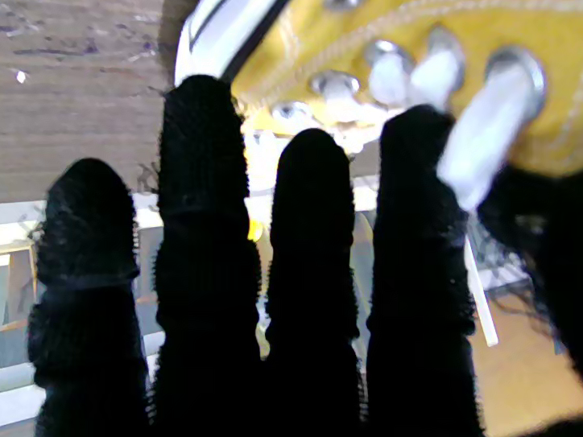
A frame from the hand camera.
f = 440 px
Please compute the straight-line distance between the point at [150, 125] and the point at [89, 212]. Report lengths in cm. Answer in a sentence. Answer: Taking depth into account, the point at [150, 125] and the point at [89, 212] are 9.8 centimetres apart.
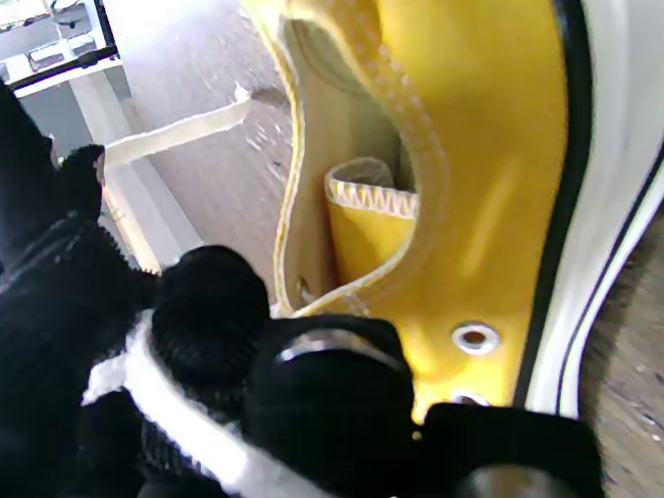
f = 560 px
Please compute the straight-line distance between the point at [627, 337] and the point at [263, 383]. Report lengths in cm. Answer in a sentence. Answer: Taking depth into account, the point at [627, 337] and the point at [263, 383] are 11.1 centimetres apart.
